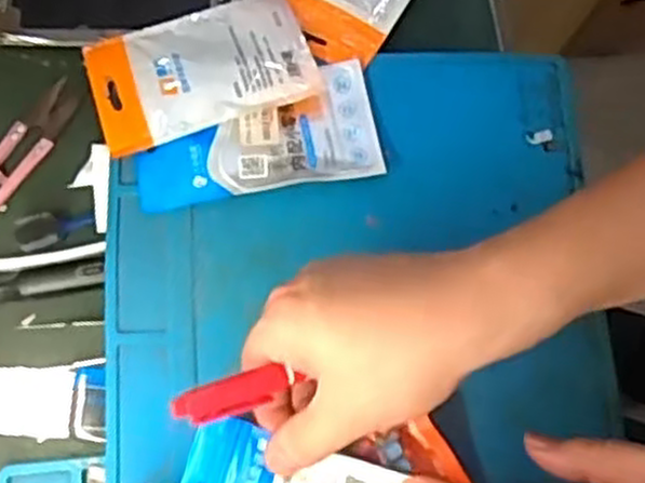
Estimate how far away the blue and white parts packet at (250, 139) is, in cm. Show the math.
Endpoints: (132, 161), (374, 116)
Physical size ≈ 12.7 cm
Size in pixels = √((374 - 132)² + (161 - 116)²) = 246 px
Focal length ≈ 840 px
Depth = focal length · physical size / size in pixels = 840 · 12.7 / 246 = 43.4 cm
